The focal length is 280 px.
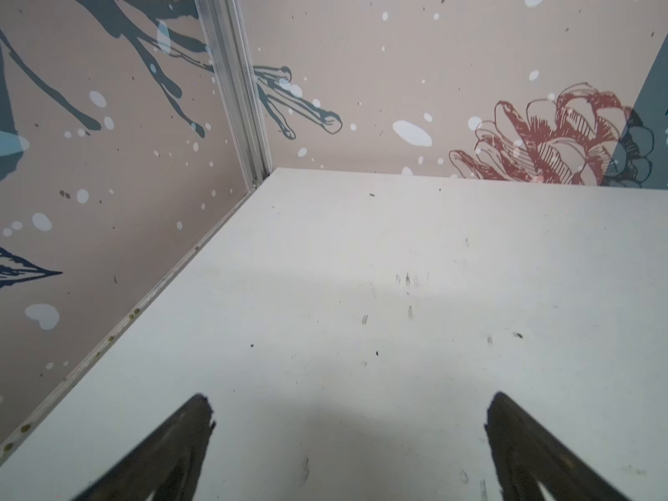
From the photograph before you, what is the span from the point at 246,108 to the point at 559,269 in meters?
0.47

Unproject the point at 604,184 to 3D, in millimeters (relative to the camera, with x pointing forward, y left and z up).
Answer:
(397, -400, 92)

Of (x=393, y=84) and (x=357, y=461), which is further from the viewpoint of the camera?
(x=393, y=84)

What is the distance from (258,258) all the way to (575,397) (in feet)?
0.94

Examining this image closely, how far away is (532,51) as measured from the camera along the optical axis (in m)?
0.34

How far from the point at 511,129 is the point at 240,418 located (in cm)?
46.3

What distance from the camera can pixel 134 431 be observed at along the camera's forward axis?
0.19 m

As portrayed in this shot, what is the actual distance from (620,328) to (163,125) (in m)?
0.49

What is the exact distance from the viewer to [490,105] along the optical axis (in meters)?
0.39

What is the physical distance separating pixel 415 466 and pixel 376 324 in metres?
0.09

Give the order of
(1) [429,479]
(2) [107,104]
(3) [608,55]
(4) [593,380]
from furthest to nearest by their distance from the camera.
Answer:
(3) [608,55], (2) [107,104], (4) [593,380], (1) [429,479]

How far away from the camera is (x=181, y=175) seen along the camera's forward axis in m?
0.38

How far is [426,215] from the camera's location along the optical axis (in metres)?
0.35

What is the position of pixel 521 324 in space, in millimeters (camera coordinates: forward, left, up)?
(224, -152, -56)

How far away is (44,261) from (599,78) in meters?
0.63

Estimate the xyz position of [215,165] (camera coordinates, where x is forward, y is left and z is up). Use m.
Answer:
(0.440, 0.182, 0.124)

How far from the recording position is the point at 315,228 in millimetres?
346

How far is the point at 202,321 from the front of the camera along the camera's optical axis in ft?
0.83

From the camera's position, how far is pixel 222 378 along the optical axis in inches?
8.40

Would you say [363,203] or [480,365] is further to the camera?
[363,203]

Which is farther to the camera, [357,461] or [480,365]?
[480,365]

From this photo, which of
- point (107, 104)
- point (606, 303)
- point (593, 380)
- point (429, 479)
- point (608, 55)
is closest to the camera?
point (429, 479)

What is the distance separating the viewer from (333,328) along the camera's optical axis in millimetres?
237
